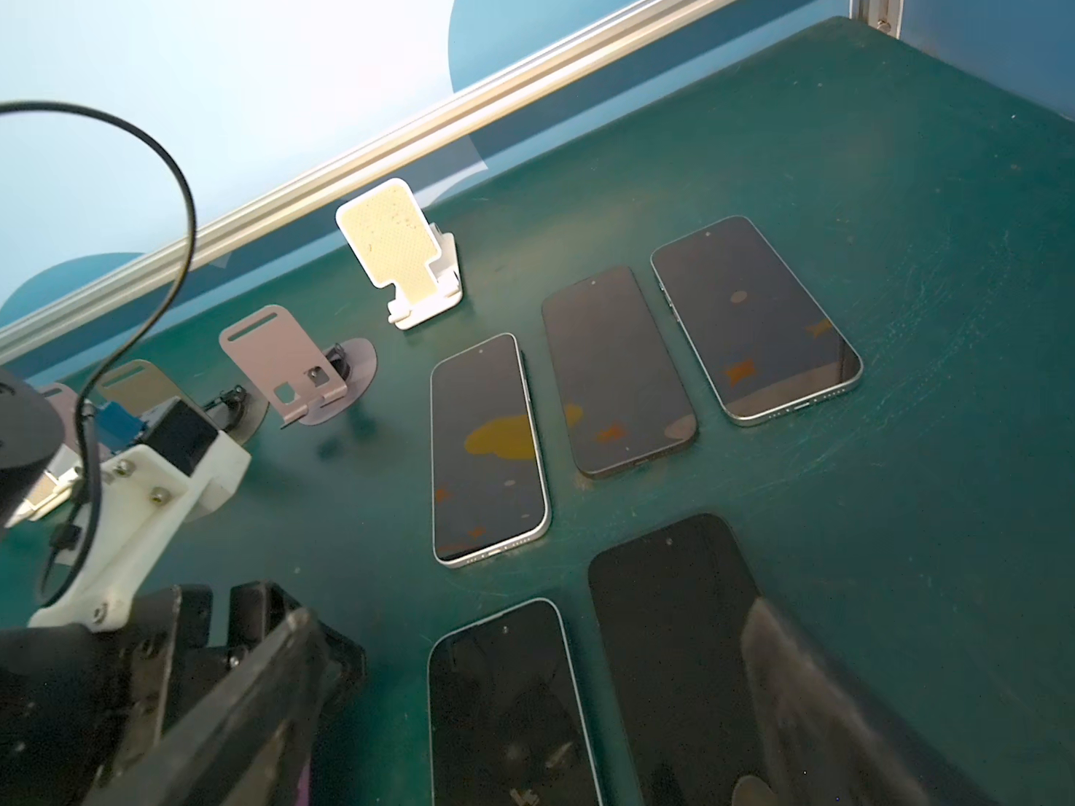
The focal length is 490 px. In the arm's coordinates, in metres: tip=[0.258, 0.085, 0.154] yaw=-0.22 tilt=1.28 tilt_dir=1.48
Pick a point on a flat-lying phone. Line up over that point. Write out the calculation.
Flat-lying phone: pixel (489, 481)
Going straight down, the gripper lands at: (663, 750)
Gap right in the image: about -0.078 m
Gap up in the image: about 0.127 m
Image right, in the arm's axes = (cos(yaw), sin(yaw)) = (cos(-0.22), sin(-0.22)) = (0.976, -0.218)
Image up, in the arm's axes = (-sin(yaw), cos(yaw)) = (0.218, 0.976)
Move = gap right * image right + gap up * image up = -0.078 * (0.976, -0.218) + 0.127 * (0.218, 0.976) = (-0.048, 0.141) m
New position = tip + move = (0.258, 0.085) + (-0.048, 0.141) = (0.210, 0.226) m
Length of the move = sqrt((-0.048)^2 + 0.141^2) = 0.149 m
Lined up before moving (within 0.02 m)? 0.149 >= 0.02, so no
